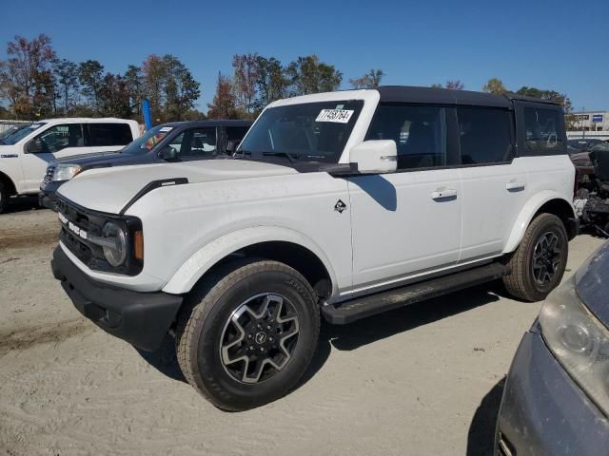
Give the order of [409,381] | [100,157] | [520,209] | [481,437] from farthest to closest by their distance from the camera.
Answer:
[100,157] > [520,209] > [409,381] > [481,437]

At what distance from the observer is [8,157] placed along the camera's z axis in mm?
10359

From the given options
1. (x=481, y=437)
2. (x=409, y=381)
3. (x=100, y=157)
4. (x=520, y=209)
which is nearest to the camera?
(x=481, y=437)

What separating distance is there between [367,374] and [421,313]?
1.41 meters

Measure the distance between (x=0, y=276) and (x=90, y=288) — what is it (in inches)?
142

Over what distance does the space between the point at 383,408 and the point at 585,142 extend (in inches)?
960

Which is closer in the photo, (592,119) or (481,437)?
(481,437)

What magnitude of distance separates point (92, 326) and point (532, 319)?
13.1ft

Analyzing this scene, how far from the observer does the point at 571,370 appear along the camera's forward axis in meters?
1.62

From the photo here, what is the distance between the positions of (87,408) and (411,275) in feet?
8.12

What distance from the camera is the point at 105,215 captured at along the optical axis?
2.79 m

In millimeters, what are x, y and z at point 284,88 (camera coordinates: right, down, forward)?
(-1658, -11849, 41281)

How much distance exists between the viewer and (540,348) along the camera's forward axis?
182 centimetres

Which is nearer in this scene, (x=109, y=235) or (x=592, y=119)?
(x=109, y=235)

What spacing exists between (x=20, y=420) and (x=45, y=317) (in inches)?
68.7

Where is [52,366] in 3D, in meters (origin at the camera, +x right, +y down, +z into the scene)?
(-1.87, 1.03, 3.60)

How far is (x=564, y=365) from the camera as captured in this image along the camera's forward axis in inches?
65.2

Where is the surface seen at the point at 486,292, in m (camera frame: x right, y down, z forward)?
(2.00, 0.70, 5.32)

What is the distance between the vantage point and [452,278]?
4.10 m

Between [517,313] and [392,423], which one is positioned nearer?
[392,423]

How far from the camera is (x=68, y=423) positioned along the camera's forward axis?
291 centimetres

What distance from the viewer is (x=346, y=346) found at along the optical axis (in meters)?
3.96

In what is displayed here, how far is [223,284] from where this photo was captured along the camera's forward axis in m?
2.82
